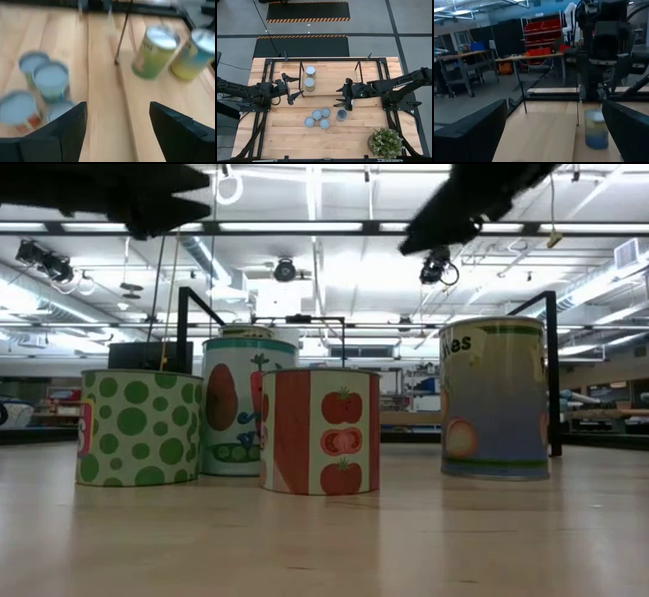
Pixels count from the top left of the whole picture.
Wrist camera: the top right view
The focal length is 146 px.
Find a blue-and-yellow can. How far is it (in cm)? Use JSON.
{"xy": [597, 130], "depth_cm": 39.0}
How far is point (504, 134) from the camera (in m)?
0.495
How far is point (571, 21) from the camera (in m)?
2.617
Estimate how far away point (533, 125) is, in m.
0.502
